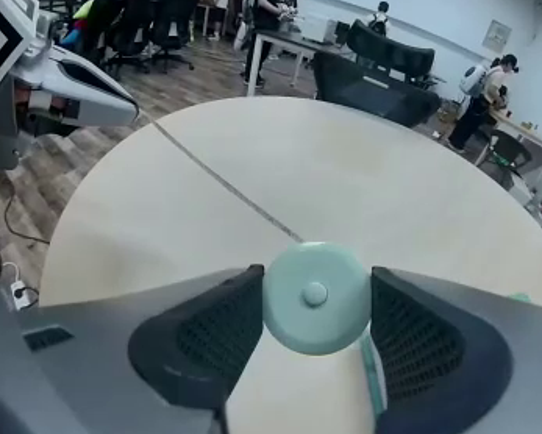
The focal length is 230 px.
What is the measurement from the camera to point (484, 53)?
2277mm

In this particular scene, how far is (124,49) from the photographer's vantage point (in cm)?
182.3

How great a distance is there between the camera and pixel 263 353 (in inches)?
8.72

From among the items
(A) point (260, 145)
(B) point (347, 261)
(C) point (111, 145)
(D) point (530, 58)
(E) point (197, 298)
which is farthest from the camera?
(D) point (530, 58)

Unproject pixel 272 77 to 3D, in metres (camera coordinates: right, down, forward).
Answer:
(-0.039, -1.981, 3.007)

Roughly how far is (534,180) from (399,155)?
114.84 inches

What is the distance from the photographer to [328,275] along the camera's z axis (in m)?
0.119

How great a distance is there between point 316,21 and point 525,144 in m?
2.826

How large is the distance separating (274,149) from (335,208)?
0.594 ft

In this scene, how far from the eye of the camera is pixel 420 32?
258.1cm

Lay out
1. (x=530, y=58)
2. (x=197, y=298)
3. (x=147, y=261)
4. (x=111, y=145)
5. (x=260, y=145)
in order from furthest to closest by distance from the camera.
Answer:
1. (x=530, y=58)
2. (x=111, y=145)
3. (x=260, y=145)
4. (x=147, y=261)
5. (x=197, y=298)

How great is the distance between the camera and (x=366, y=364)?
0.216m

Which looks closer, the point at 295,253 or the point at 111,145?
the point at 295,253

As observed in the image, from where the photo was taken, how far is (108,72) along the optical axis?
205.6 cm

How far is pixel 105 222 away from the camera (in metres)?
0.287

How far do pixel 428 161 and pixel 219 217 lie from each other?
56.4 centimetres

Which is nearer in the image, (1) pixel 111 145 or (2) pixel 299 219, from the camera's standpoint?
(2) pixel 299 219

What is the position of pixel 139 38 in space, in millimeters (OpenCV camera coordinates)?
(-1429, -1675, 1857)

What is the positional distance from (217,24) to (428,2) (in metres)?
3.951

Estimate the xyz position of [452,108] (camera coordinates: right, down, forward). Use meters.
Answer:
(3.223, -1.811, 3.112)

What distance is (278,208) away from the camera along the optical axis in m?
0.355

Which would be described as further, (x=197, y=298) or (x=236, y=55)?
(x=236, y=55)

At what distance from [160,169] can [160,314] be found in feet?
1.132
